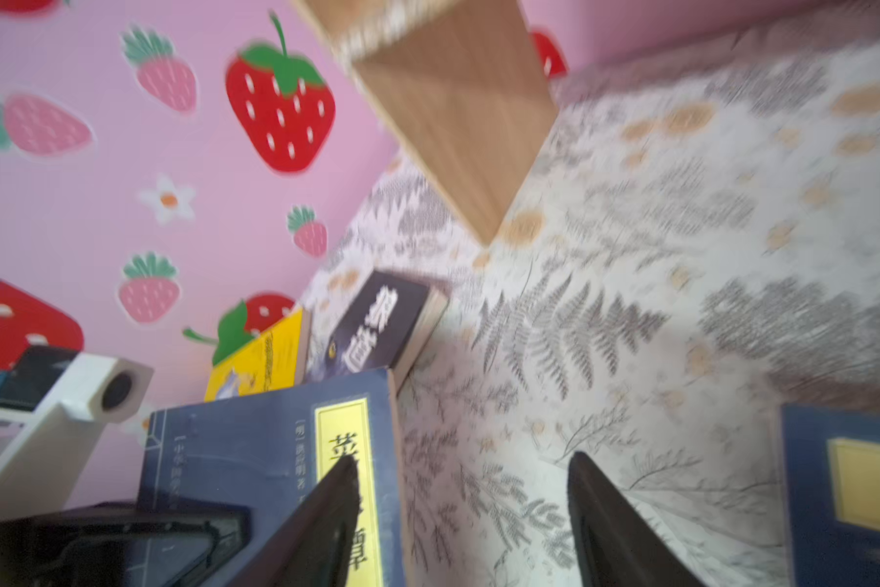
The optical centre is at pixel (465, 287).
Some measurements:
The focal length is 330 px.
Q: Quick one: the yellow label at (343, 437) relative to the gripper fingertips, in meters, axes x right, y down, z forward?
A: -0.066, 0.028, 0.089
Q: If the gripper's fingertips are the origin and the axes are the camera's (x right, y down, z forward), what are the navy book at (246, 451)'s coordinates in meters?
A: -0.119, 0.034, 0.087
